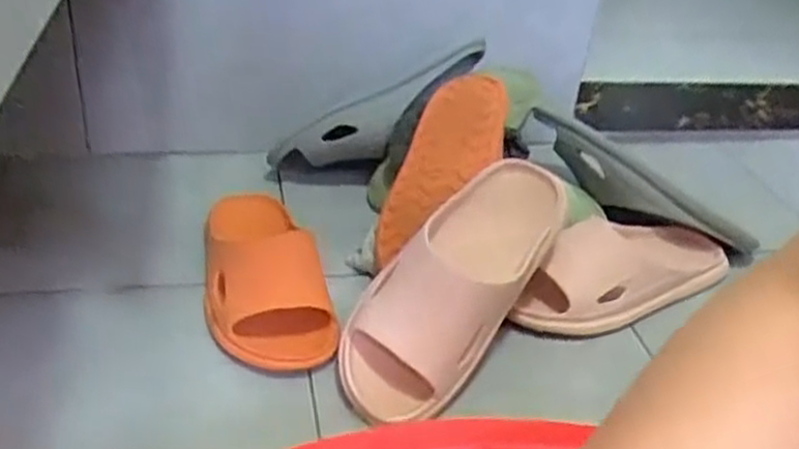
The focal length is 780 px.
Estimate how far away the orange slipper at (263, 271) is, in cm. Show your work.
Edge pixels: (270, 195), (270, 371)
Real size across the line of sight ≈ 16.1 cm
Size in pixels = 371 - 195 = 176 px
Distance = focal length · real size / size in pixels = 780 · 16.1 / 176 = 71.4 cm
